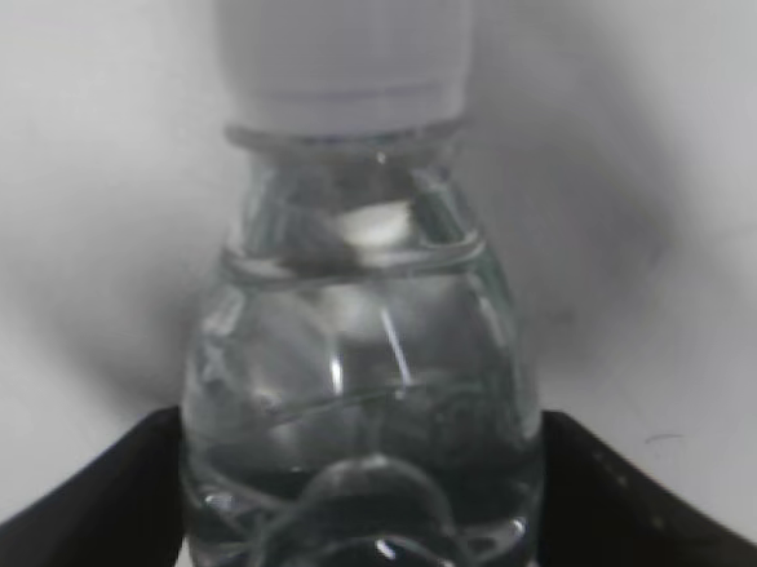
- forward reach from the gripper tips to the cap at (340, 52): 17 mm.
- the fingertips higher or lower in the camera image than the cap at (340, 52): Lower.
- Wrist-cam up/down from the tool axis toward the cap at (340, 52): Up.
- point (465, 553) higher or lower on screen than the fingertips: Lower.
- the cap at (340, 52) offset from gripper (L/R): 3 mm left.
